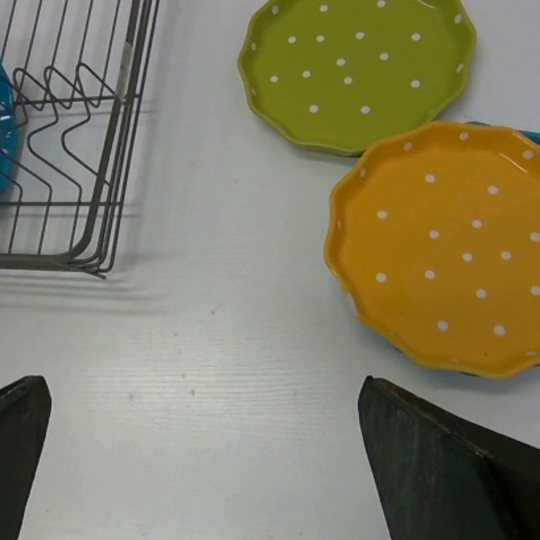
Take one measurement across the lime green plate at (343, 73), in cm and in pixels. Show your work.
Real span ≈ 18.3 cm
Opposite edges: (243, 77), (466, 77)
Span in the image = 466 - 243 = 223 px
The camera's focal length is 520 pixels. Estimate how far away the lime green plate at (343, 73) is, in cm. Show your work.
Distance = focal length · real span / span in the image = 520 · 18.3 / 223 = 42.7 cm
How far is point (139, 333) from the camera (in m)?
0.441
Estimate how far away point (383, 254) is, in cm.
37.4
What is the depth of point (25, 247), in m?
0.484
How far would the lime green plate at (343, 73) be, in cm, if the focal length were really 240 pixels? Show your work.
Distance = focal length · real span / span in the image = 240 · 18.3 / 223 = 19.7 cm
